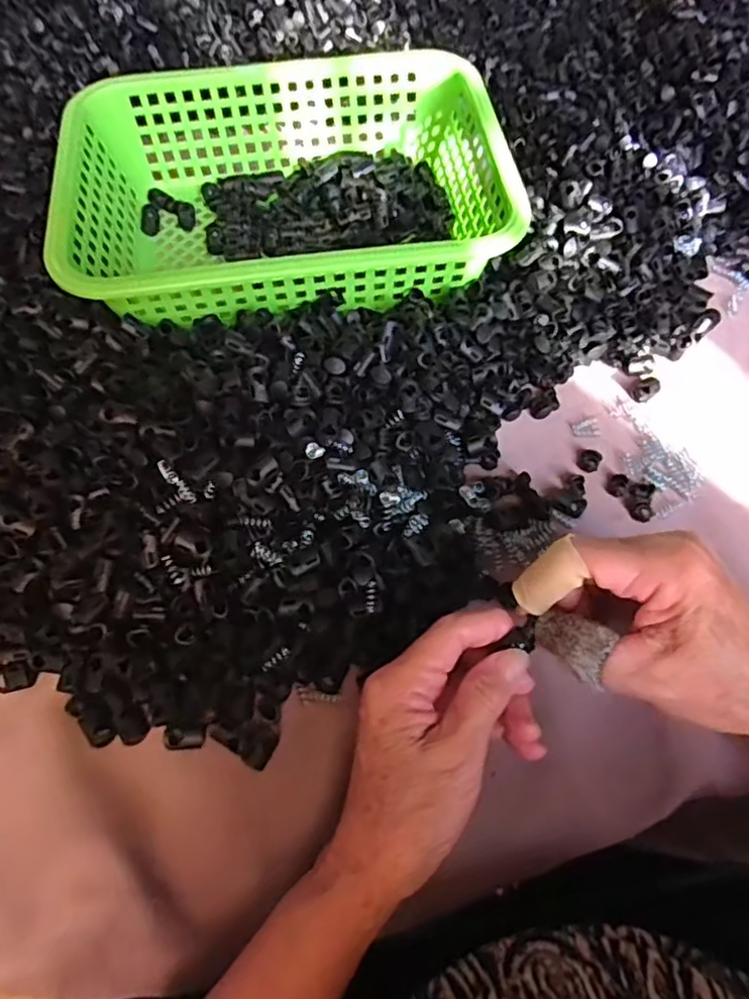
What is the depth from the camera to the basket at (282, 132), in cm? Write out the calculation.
Edge pixels: (46, 219), (523, 182)
Actual size across the line of sight ≈ 34.1 cm
Apparent size = √((523 − 46)² + (219 − 182)²) = 478 px
Focal length ≈ 630 px
Distance from the camera = focal length × actual size / apparent size = 630 × 34.1 / 478 = 44.9 cm
